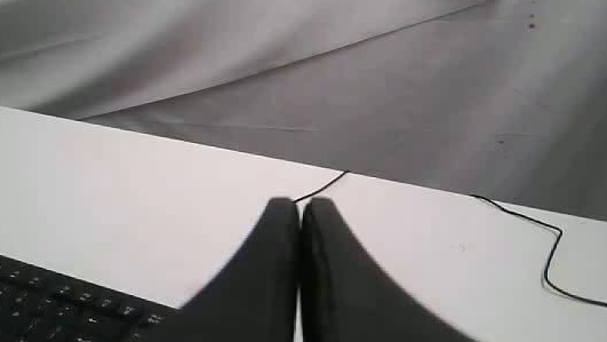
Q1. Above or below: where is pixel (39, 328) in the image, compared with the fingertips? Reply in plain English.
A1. Pixel (39, 328) appears below the fingertips in the image.

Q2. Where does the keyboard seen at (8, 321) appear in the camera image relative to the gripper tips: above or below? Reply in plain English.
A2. In the camera image, the keyboard seen at (8, 321) is below the gripper tips.

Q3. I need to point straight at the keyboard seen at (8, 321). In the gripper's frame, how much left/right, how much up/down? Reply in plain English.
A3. The alignment correction needed for the keyboard seen at (8, 321) in gripper coordinates is 7.8in left and 8.0in down.

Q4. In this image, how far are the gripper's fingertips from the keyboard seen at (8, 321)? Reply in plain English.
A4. The separation between the fingertips and the keyboard seen at (8, 321) measures 14.2in.

